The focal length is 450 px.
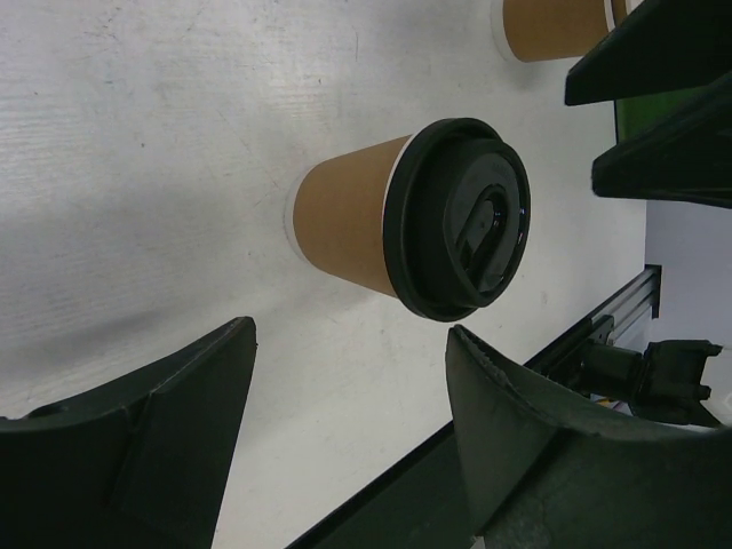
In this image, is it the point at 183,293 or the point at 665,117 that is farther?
the point at 183,293

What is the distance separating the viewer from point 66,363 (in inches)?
7.22

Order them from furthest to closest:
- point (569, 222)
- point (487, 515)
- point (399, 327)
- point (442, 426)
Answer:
point (569, 222)
point (442, 426)
point (399, 327)
point (487, 515)

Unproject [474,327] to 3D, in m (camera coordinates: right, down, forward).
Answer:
(0.095, 0.041, 0.386)

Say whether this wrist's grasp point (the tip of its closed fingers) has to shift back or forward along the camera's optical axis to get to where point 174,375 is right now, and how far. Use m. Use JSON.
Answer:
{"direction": "back", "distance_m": 0.055}

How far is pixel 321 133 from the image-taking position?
0.256 meters

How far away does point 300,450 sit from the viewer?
0.894 feet

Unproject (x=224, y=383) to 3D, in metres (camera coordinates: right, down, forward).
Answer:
(-0.037, 0.028, 0.120)

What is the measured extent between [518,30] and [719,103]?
0.853 feet

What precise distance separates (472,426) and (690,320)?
794mm

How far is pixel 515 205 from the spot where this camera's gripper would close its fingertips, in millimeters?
99

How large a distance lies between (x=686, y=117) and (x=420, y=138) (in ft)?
0.280

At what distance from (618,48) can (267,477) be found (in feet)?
0.896

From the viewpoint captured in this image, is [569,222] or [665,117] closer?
[665,117]

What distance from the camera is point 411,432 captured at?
34.2 centimetres

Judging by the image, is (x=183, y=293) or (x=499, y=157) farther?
(x=183, y=293)

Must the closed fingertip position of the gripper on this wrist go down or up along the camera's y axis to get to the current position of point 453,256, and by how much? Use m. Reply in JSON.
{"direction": "up", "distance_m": 0.026}

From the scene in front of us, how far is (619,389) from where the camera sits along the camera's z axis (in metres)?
0.495

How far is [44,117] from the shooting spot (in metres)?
0.169

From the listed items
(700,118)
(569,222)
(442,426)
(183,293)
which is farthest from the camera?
(569,222)

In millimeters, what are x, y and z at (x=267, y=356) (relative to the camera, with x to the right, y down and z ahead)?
(-53, 42, 249)

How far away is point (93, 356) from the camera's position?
190mm

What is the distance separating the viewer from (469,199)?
173mm

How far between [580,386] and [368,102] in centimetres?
43.0

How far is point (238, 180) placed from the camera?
0.740 feet

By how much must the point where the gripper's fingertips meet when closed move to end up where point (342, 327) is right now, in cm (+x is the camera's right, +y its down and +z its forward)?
(-0.8, 1.3, 13.5)

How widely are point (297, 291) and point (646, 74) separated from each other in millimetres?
195
